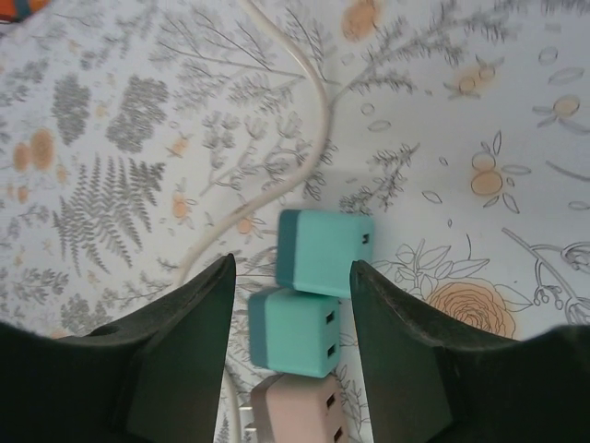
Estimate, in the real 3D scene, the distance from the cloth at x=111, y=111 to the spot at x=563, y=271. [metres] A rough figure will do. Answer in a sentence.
distance from the cloth at x=111, y=111 to the spot at x=563, y=271 is roughly 0.32m
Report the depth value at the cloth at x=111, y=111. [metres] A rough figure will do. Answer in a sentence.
Looking through the camera, the cloth at x=111, y=111 is about 0.29m away.
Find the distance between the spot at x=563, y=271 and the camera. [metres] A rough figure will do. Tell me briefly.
The scene depth at the spot at x=563, y=271 is 0.15m.
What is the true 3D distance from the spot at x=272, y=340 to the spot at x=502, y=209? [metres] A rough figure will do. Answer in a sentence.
The direct distance between the spot at x=272, y=340 and the spot at x=502, y=209 works out to 0.13m.
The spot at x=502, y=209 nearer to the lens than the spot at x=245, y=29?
yes
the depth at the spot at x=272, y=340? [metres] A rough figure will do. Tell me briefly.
The spot at x=272, y=340 is at a depth of 0.19m.
